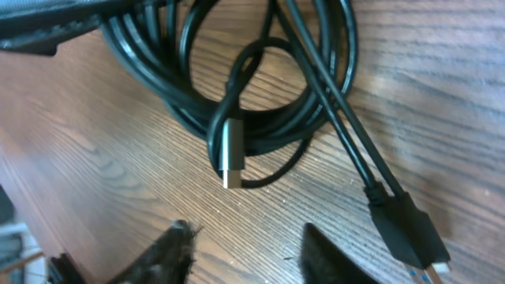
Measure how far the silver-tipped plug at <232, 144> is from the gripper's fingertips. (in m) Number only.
0.036
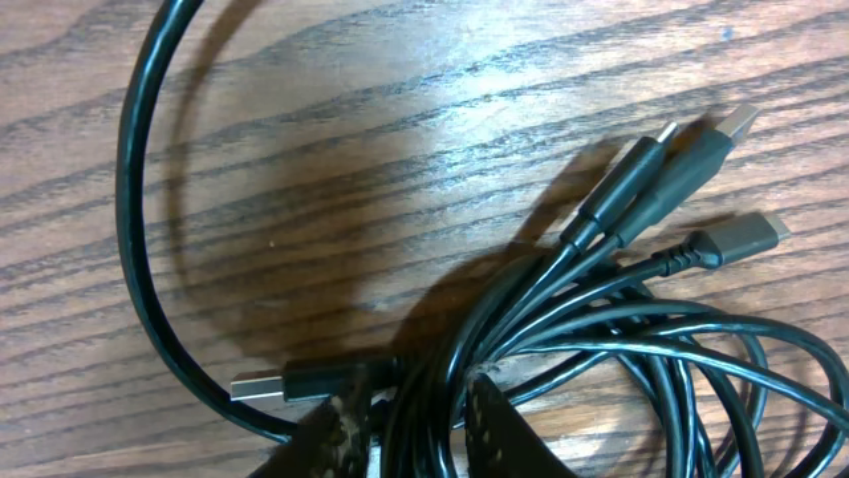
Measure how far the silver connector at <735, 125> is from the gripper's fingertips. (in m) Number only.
0.111
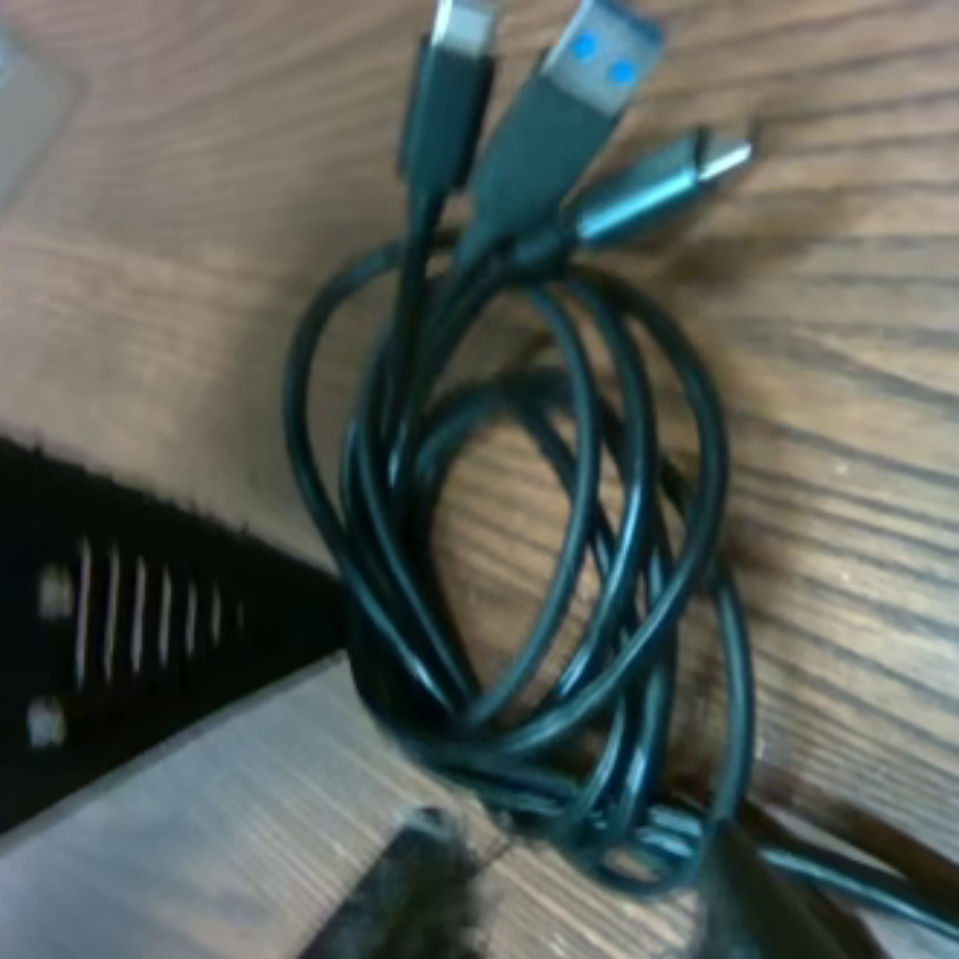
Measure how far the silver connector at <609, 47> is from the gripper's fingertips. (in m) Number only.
0.113
